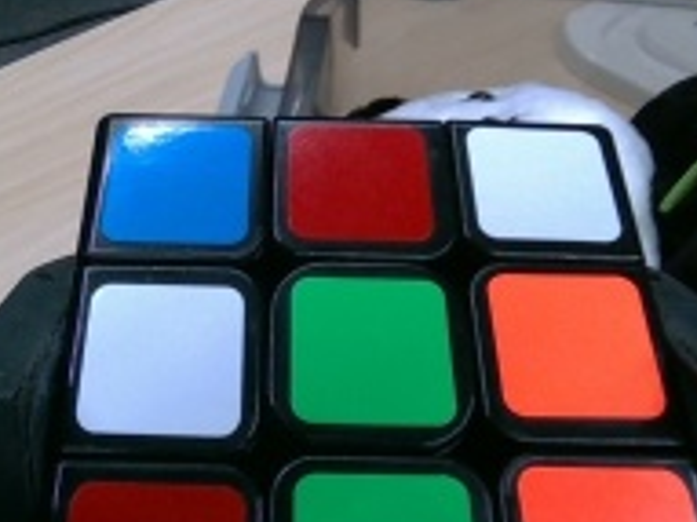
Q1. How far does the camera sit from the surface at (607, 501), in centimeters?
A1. 7.4 cm or so.

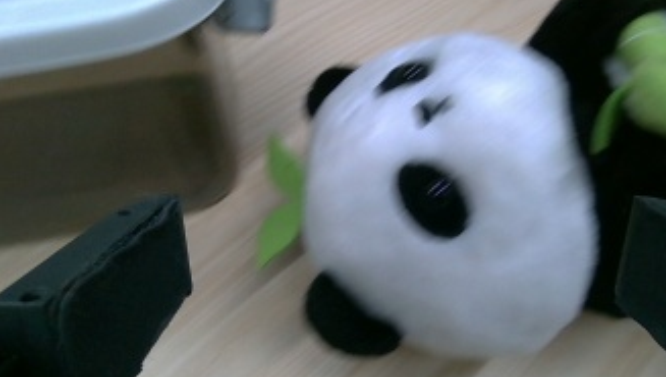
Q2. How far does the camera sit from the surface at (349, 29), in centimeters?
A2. 34.8 cm or so.

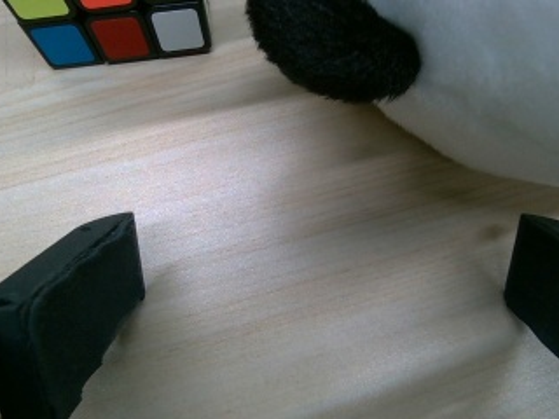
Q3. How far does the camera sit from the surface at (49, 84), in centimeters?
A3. 12.9 cm or so.

